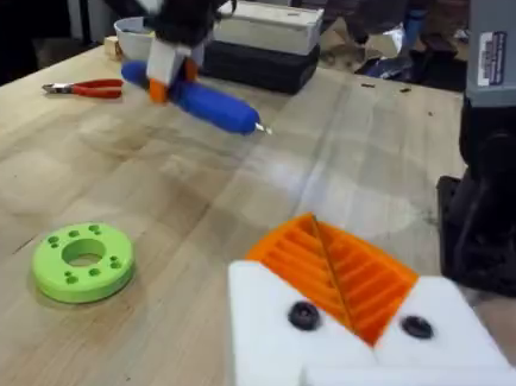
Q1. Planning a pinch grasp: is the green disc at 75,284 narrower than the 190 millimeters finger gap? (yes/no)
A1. Yes

